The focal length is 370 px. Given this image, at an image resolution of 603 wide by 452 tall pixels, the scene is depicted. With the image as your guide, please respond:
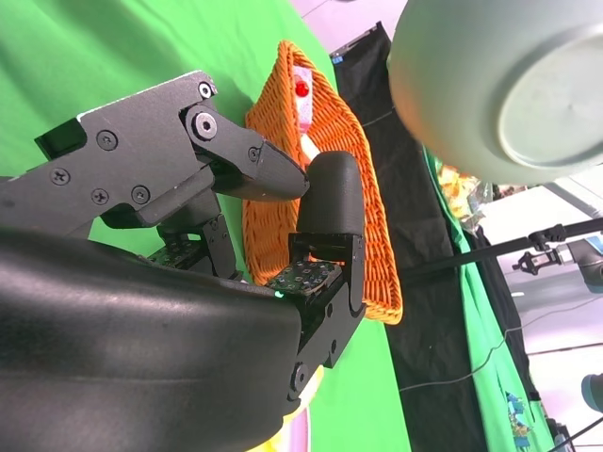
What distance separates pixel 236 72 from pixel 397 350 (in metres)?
0.639

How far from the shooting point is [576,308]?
1.433m

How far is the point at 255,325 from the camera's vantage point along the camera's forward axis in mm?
73

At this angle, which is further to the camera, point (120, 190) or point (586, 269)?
point (586, 269)

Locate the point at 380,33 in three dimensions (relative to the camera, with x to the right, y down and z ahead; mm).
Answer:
(235, -605, 1146)

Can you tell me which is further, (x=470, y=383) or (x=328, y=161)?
(x=470, y=383)

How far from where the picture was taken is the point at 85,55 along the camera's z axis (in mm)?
262

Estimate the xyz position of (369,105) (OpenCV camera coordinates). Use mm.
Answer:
(189, -351, 1077)

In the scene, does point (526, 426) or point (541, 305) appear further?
point (541, 305)

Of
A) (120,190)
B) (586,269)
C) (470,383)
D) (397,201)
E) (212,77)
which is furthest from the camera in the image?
(586,269)

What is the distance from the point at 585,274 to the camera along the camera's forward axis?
1184 millimetres

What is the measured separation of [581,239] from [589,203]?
8.10 inches

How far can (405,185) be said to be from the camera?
0.939 m

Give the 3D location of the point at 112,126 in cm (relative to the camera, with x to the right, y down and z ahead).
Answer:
(-3.6, -1.9, 6.9)

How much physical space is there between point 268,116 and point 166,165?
30.7cm

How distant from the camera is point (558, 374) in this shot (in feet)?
4.992

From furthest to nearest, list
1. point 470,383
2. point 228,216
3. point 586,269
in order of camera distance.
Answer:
point 586,269
point 470,383
point 228,216

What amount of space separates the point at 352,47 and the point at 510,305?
0.957m

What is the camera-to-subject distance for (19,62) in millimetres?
219

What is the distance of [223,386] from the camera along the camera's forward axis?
0.218 ft

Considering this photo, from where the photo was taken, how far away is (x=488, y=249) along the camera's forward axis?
0.747m

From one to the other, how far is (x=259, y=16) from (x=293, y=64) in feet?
0.836
